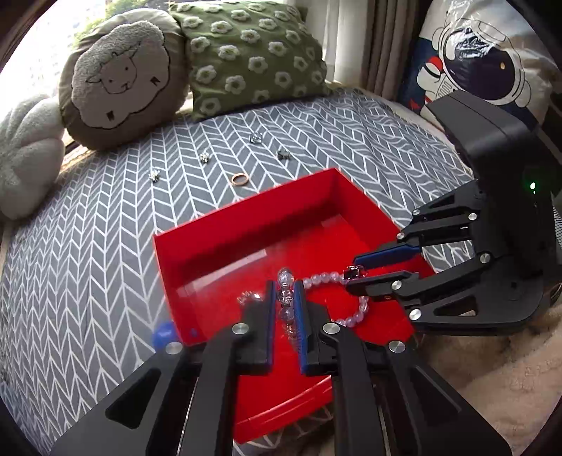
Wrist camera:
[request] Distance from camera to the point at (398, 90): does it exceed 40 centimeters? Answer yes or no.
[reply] Yes
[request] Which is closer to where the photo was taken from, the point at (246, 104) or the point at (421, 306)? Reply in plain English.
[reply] Should be the point at (421, 306).
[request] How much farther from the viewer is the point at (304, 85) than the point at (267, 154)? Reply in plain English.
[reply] Approximately 13 centimeters.
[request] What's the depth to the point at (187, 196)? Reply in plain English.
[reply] Somewhere near 27 centimeters.
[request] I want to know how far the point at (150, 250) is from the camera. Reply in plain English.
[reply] I'd say 22 centimeters.
